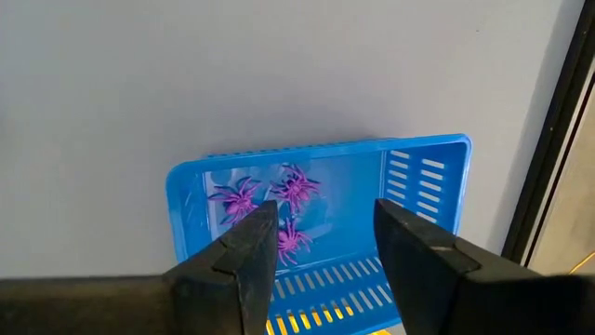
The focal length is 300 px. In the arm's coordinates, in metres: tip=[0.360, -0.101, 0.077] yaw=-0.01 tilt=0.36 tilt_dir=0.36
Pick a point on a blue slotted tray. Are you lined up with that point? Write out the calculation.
Blue slotted tray: pixel (419, 181)
Where the gripper would land: (268, 168)
Offset right in the picture ≈ 0.091 m
Offset up in the picture ≈ -0.009 m
Picture right, in the arm's axes = (cos(yaw), sin(yaw)) = (cos(-0.01), sin(-0.01)) = (1.000, -0.010)
Picture up, in the arm's axes = (-sin(yaw), cos(yaw)) = (0.010, 1.000)
Move = offset right × picture right + offset up × picture up = 0.091 × (1.000, -0.010) + (-0.009) × (0.010, 1.000) = (0.091, -0.010) m
New position = tip + move = (0.360, -0.101) + (0.091, -0.010) = (0.451, -0.111) m
Distance to move = √(0.091² + (-0.010)²) = 0.092 m
Lined up (within 0.02 m)? 0.092 ≥ 0.02, so no
